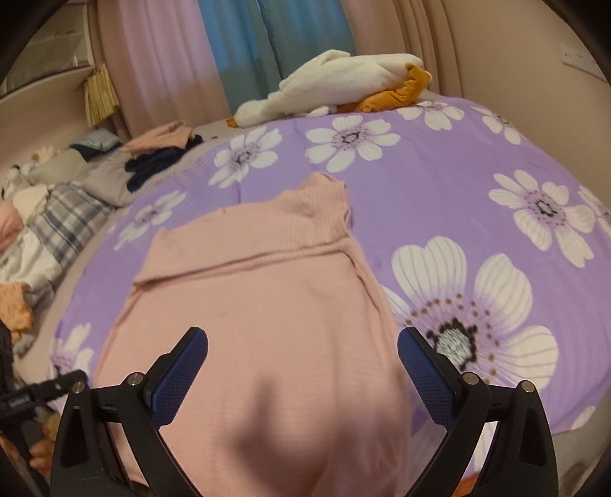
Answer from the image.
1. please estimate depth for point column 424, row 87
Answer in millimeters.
470 millimetres
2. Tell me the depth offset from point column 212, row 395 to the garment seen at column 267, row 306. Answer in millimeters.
61 millimetres
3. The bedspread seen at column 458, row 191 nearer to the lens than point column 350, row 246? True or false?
False
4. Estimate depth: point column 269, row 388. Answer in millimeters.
168 millimetres
